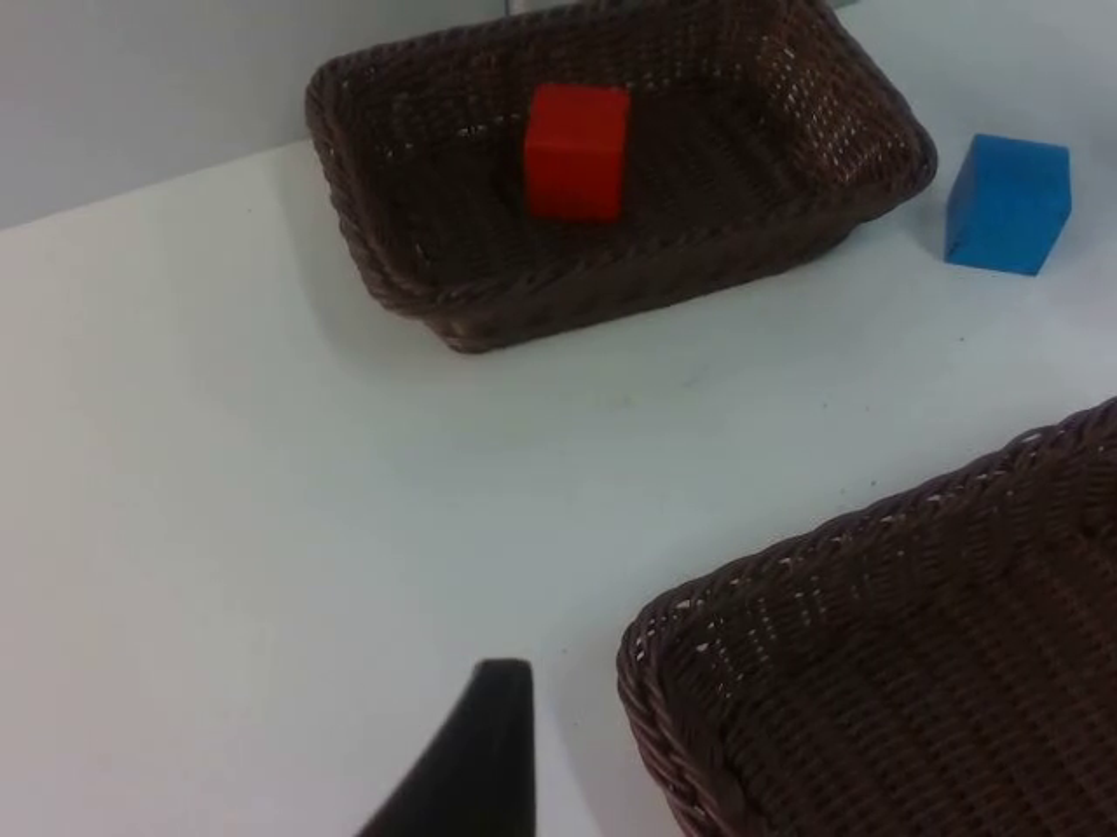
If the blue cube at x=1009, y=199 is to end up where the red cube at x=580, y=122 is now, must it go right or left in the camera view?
left
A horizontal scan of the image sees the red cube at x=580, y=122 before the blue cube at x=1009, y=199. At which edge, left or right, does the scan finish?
right
